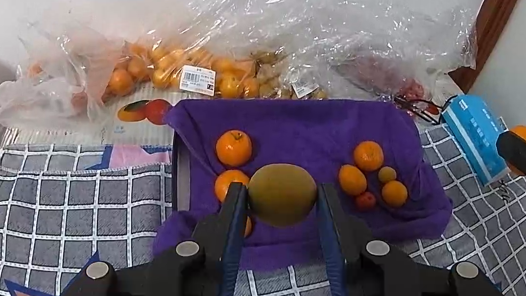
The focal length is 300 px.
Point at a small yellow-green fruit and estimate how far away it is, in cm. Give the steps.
Position in the image: (281, 191)
Endpoints: (282, 163), (282, 226)
Span in the image = 226 − 163 = 63 px
Physical span ≈ 2.5 cm
Depth = focal length × physical span / span in the image = 300 × 2.5 / 63 = 11.9 cm
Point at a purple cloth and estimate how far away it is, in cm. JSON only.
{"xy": [314, 136], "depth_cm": 41.8}
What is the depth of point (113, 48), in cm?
37.1
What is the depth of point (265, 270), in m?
0.280
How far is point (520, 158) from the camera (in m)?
0.146
